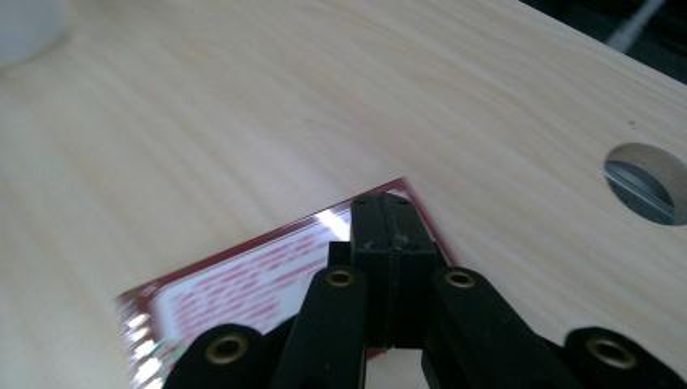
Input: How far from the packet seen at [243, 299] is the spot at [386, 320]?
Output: About 9.5 cm, straight-line.
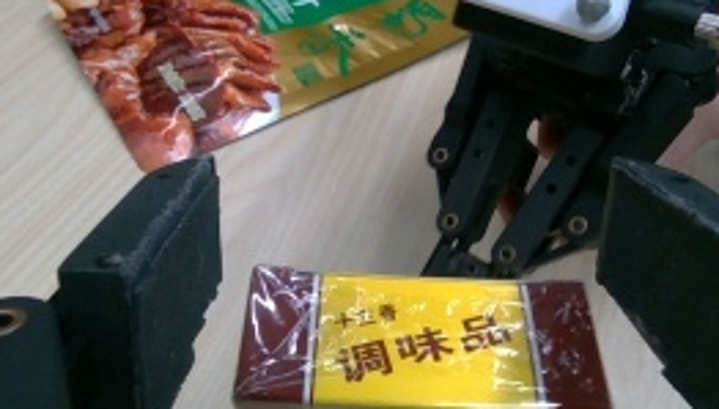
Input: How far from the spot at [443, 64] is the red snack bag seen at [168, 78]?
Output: About 15.4 cm, straight-line.
